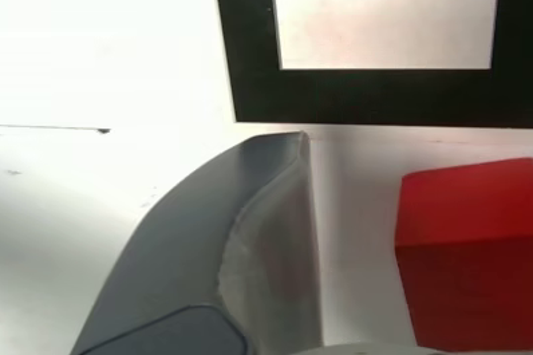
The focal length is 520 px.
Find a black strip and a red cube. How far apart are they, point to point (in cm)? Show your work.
Black strip: pixel (509, 95), depth ≈ 15.1 cm
Red cube: pixel (476, 243), depth ≈ 13.5 cm
Offset in the image plane ≈ 4.4 cm
Depth offset = 15.1 - 13.5 = 1.6 cm
Distance = √(offset in the image plane² + depth offset²) = √(4.4² + 1.6²) = 4.7 cm
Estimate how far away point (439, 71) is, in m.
0.152
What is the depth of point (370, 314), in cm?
20.6
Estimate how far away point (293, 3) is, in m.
0.152
